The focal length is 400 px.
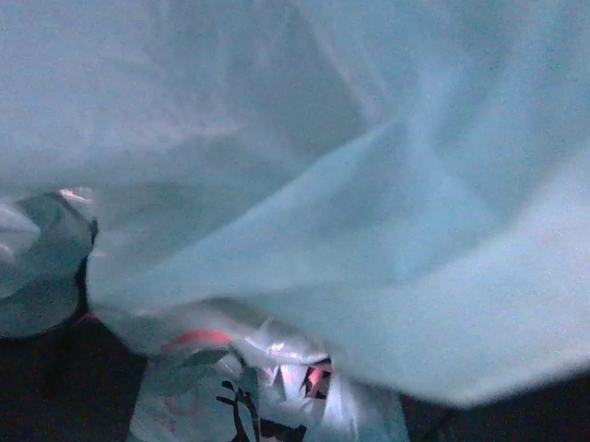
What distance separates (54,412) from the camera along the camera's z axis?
0.074 metres

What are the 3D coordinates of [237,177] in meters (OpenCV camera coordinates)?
(-0.009, -0.007, 0.062)

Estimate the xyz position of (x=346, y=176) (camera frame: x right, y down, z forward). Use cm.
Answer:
(0.8, -0.7, 6.2)

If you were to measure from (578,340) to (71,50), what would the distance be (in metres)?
0.086

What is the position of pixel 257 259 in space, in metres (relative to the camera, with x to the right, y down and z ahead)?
(-0.006, 0.006, 0.065)

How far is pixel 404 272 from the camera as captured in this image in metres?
0.066

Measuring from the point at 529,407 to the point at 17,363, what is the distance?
0.083 metres

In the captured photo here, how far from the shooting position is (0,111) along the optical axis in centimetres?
5.1

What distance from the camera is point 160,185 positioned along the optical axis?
0.062m

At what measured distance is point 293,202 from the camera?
0.206 ft

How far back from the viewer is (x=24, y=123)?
53mm

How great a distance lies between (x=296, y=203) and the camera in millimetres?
63

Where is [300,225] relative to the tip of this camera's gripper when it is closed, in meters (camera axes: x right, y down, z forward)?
(0.011, -0.018, -0.085)

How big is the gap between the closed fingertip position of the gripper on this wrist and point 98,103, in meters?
0.102

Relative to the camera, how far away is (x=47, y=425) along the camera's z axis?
2.83 inches

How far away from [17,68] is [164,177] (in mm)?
24

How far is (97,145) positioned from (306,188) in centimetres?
3.2

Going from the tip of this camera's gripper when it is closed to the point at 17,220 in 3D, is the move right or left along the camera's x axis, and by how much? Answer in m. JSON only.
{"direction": "left", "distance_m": 0.034}

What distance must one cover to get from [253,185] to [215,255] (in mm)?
13

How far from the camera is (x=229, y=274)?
6.5 centimetres

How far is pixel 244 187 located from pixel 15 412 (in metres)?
0.053
